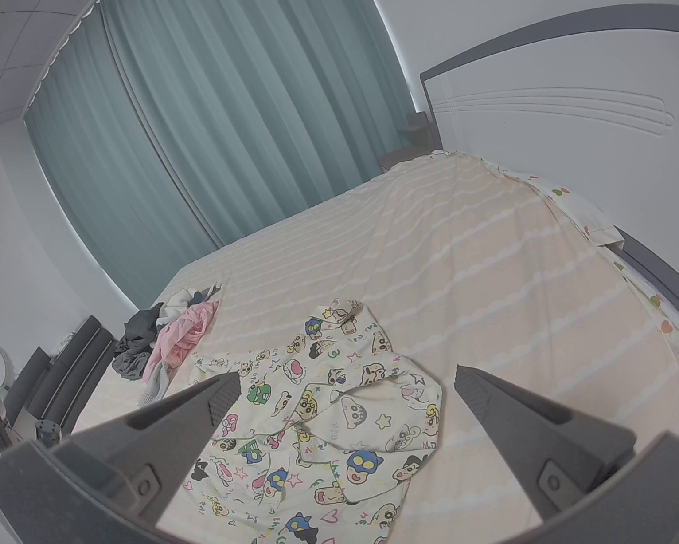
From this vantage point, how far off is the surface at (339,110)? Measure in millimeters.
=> 1262 millimeters from the camera.
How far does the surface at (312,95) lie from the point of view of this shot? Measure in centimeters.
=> Approximately 117.4 centimeters.
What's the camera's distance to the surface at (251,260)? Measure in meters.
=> Maybe 1.043 meters.
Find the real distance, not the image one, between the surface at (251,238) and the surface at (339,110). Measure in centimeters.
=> approx 98.6 centimeters
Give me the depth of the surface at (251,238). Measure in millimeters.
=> Maybe 1347 millimeters.
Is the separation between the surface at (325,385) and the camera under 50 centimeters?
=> yep
